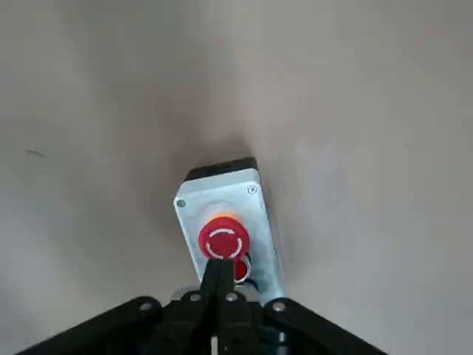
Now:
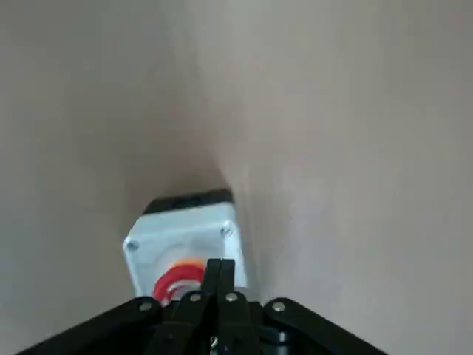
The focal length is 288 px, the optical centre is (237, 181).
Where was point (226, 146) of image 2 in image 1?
[249, 120]
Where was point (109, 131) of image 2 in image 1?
[152, 114]
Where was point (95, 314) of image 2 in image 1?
[151, 264]
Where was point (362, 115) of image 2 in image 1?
[369, 85]
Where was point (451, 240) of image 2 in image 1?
[458, 194]
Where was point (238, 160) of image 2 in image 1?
[260, 132]
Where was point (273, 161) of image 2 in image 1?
[291, 131]
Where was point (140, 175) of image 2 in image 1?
[179, 149]
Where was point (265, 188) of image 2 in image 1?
[285, 154]
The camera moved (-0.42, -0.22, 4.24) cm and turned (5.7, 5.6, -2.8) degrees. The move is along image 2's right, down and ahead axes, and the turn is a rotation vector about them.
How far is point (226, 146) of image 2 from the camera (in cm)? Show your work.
Same point in image 1: (249, 120)
Lens distortion: small
Without the rotation = (249, 120) rotated by (-5.7, -5.6, 2.8) degrees = (223, 149)
Disparity in x = 223 − 226 = -3 px, too small to triangulate
Depth by eye ≈ 22.1 cm
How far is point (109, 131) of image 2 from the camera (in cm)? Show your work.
Same point in image 1: (152, 114)
Lens distortion: small
Without the rotation = (152, 114) rotated by (-5.7, -5.6, 2.8) degrees = (125, 137)
Disparity in x = 125 − 109 = 16 px
Pixels from centre = 125 − 237 = -112 px
Depth = (focal length × move right − pixels from centre × move ahead) ÷ disparity = (288 × (-0.42) − (-112) × 4.24) ÷ 16 = (-120.96 − (-474.88)) ÷ 16 = 353.92 ÷ 16 = 22.1 cm
